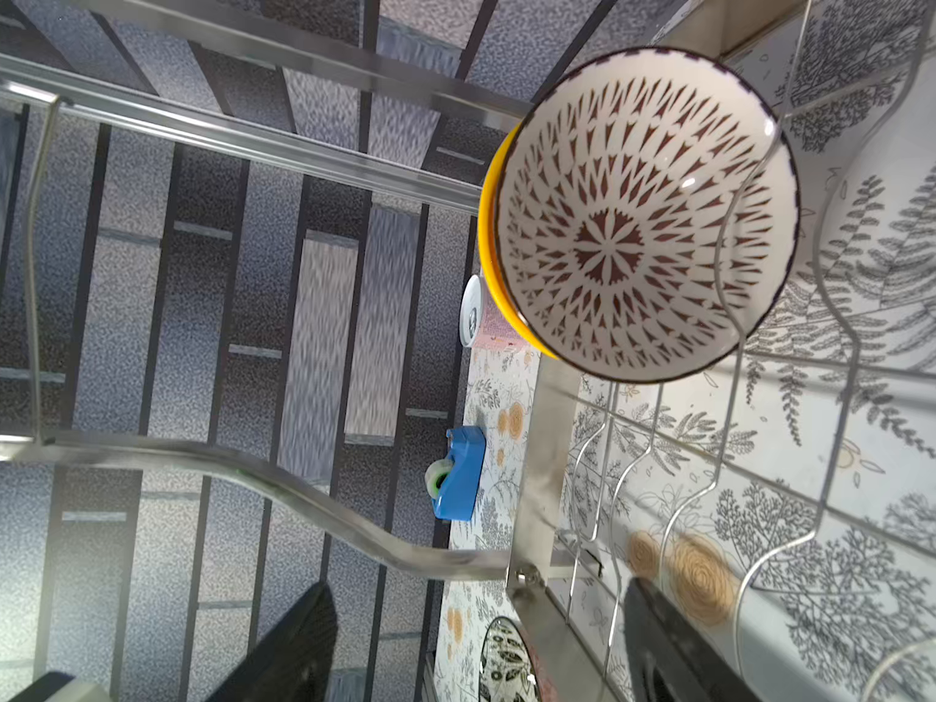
how far is the brown-and-white patterned bowl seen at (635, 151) away from the gripper tips
Measure in m. Answer in a sentence.
That's about 0.18 metres.
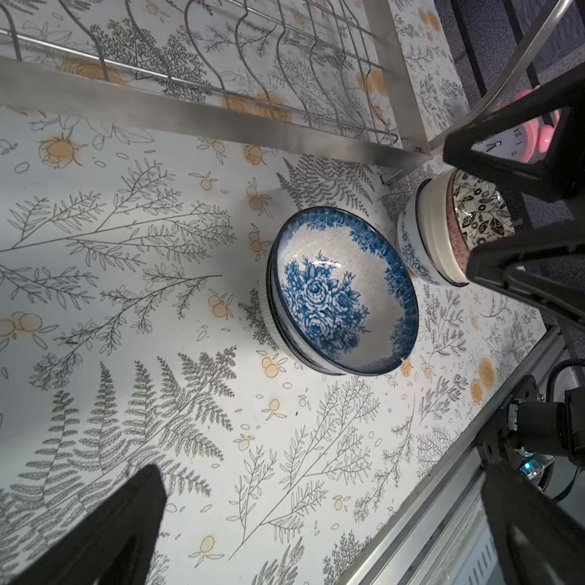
how far is the blue-and-white bowl seen at (343, 285) away from the gripper tips
Measure in m. Answer in a sentence.
That's about 0.19 metres.
